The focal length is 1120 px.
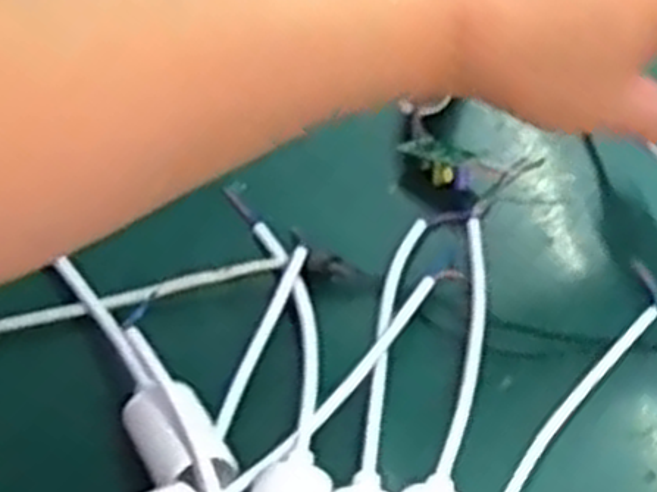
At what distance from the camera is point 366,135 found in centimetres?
55.9

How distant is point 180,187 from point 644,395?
0.673 ft

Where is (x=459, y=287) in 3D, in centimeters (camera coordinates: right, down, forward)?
(5.8, 1.8, 50.1)

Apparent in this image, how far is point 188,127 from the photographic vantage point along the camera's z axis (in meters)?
0.391

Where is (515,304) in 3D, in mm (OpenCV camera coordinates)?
(82, 25, 491)

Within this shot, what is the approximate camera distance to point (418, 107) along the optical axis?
1.814ft

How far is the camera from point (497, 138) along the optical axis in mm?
556

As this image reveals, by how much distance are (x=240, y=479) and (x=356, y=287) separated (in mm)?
115

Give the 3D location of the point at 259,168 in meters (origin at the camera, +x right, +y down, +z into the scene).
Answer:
(-0.031, -0.037, 0.566)

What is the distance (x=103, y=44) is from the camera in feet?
1.205

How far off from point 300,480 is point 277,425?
0.032 m

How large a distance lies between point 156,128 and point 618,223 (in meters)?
0.243

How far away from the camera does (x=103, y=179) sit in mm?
391

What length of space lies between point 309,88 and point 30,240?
10.2cm

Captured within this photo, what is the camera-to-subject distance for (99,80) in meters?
0.370

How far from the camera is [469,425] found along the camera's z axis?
44.9 centimetres

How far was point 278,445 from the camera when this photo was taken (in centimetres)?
44.5

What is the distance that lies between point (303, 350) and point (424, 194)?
10.4 centimetres
